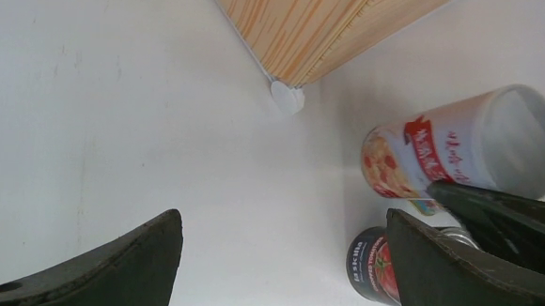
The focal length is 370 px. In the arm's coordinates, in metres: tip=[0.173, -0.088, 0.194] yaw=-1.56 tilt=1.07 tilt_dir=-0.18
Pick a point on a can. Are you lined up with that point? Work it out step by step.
Can: at (497, 139)
Going straight down, the gripper lands at: (219, 228)
Offset right in the picture ~ 0.117 m
Offset up in the picture ~ 0.043 m
Picture right, in the arm's axes = (cos(yaw), sin(yaw)) = (cos(-1.56), sin(-1.56)) = (0.011, -1.000)
Picture up, in the arm's axes = (-sin(yaw), cos(yaw)) = (1.000, 0.011)
Move = offset right * picture right + offset up * picture up = 0.117 * (0.011, -1.000) + 0.043 * (1.000, 0.011) = (0.044, -0.117) m
Target = tip + move = (0.173, -0.088) + (0.044, -0.117) = (0.217, -0.205) m
Length of the move = sqrt(0.044**2 + (-0.117)**2) = 0.125 m
Lined up (within 0.02 m)? 0.125 >= 0.02, so no
